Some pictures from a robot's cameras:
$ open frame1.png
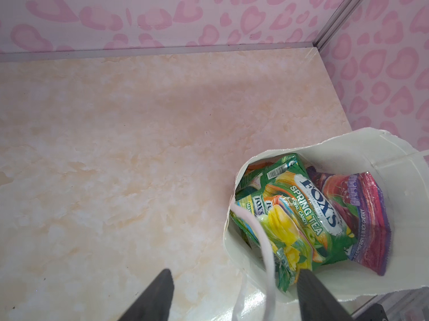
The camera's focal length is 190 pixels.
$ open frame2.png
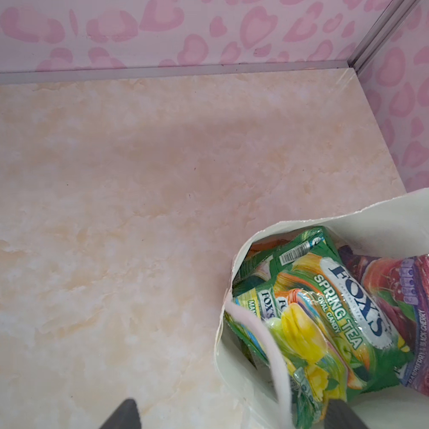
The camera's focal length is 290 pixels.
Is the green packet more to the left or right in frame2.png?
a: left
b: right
b: right
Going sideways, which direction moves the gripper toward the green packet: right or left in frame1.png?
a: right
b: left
a: right
